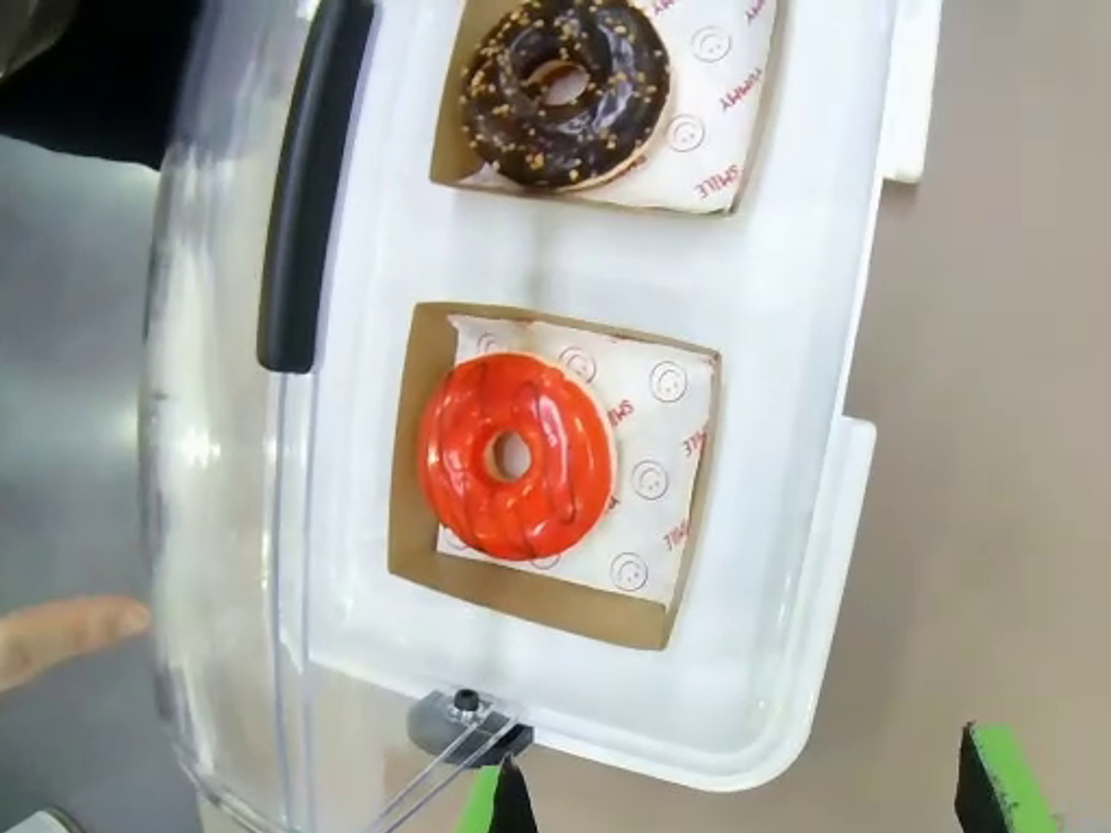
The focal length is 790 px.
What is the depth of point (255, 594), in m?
0.190
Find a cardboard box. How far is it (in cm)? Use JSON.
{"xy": [614, 618], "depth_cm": 35.2}
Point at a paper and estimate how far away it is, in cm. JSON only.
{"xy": [653, 390], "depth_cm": 33.8}
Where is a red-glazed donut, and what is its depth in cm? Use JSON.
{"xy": [531, 516], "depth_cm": 33.2}
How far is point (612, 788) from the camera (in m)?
0.402
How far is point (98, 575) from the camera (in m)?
1.707
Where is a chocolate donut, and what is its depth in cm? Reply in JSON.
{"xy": [579, 142], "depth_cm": 30.1}
